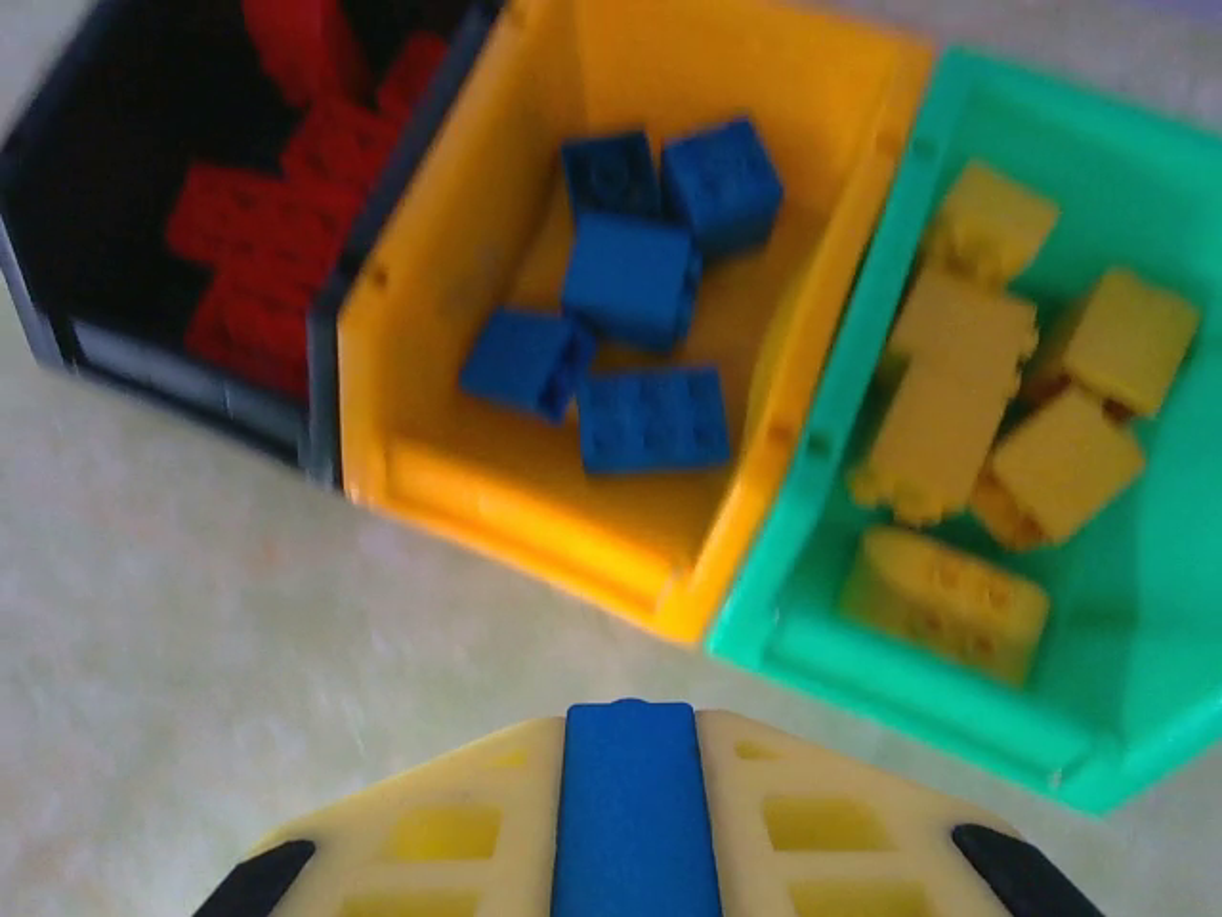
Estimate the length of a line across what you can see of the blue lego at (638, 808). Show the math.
Physical size ≈ 1.4 cm
Endpoints: (560, 808), (707, 808)
Apparent size = 707 - 560 = 147 px
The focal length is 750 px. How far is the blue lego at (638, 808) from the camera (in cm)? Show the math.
Distance = focal length × physical size / apparent size = 750 × 1.4 / 147 = 7.1 cm
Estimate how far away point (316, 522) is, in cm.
26.6
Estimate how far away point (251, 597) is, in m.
0.261
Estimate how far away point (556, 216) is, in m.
0.281
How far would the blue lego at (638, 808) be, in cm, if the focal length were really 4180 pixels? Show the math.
Distance = focal length × physical size / apparent size = 4180 × 1.4 / 147 = 39.8 cm
